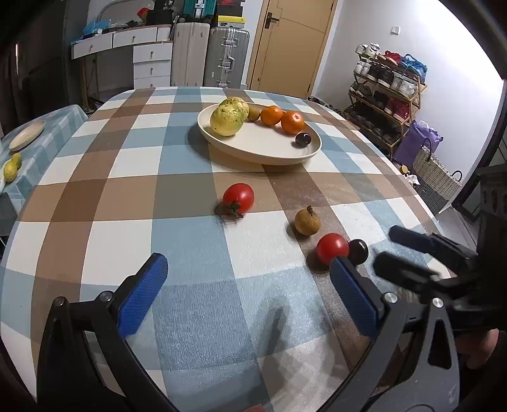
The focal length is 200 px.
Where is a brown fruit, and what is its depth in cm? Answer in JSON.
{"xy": [307, 222], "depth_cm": 17.2}
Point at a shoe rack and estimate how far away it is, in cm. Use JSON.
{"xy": [387, 95], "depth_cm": 121.2}
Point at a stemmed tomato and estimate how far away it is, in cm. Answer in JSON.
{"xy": [238, 198], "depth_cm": 17.3}
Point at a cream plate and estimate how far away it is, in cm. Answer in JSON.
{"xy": [253, 155], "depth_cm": 22.4}
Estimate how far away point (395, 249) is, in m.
0.193
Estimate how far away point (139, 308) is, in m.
0.071
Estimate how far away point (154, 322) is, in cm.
10.5
